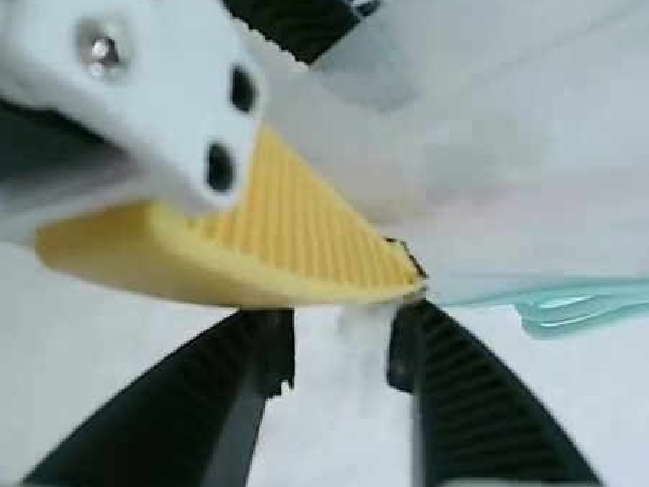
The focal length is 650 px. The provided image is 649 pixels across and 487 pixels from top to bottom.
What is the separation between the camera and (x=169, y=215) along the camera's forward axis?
72 mm

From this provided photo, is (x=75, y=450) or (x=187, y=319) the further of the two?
(x=187, y=319)

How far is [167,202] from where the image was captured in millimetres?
71

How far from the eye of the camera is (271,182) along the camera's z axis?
3.55 inches

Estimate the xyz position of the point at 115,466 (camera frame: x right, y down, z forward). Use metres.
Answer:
(-0.026, 0.028, 0.083)

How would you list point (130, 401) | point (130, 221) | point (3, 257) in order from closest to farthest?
point (130, 221) → point (130, 401) → point (3, 257)

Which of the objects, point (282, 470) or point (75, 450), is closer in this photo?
point (75, 450)

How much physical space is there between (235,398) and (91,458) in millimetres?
24

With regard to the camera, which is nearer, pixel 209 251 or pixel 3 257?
pixel 209 251

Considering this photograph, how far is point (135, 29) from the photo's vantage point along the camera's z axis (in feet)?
0.197

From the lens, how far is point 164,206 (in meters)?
0.072

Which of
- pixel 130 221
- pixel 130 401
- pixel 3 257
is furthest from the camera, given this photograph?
pixel 3 257

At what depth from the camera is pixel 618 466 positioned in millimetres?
311

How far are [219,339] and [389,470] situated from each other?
160 millimetres

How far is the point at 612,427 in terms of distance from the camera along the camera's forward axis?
12.30 inches

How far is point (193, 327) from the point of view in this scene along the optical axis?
8.98 inches

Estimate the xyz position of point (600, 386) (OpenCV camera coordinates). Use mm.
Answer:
(131, 68, 312)

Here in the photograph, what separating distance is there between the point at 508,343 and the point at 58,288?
0.615 ft

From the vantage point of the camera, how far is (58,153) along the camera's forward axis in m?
0.065

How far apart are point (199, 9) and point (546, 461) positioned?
2.80 inches

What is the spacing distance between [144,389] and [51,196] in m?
0.041

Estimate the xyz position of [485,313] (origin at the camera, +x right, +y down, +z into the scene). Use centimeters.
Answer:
(7.1, 3.1, 28.6)
